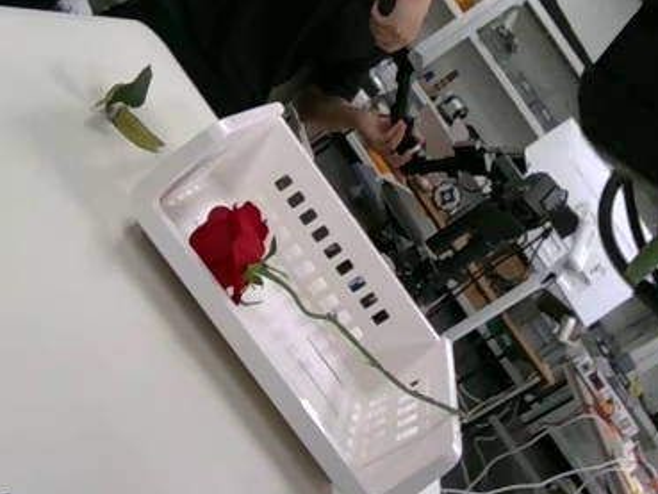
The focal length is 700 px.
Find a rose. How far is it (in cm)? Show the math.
Pixel: (229, 243)
Endpoints: (209, 212), (254, 265)
Size in pixels = √((254 - 209)² + (265 - 212)²) = 70 px
True size ≈ 6.1 cm
Depth = focal length × true size / size in pixels = 700 × 6.1 / 70 = 61.0 cm
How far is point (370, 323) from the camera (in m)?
0.842
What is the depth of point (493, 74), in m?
5.638
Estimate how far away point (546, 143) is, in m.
2.702
